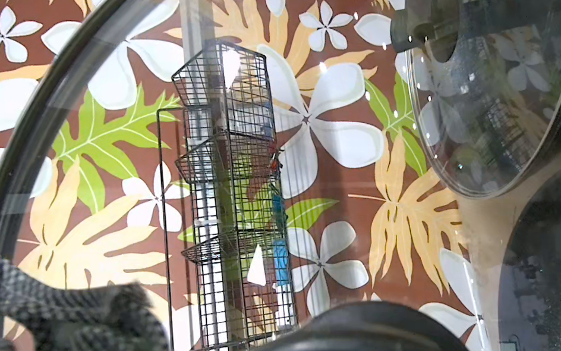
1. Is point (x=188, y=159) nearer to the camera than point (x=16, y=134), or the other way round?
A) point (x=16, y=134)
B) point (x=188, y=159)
A) point (x=16, y=134)
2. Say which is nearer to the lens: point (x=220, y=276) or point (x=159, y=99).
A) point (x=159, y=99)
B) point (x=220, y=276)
B) point (x=220, y=276)
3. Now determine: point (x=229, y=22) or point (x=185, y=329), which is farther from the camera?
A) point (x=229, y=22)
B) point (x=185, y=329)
A) point (x=229, y=22)
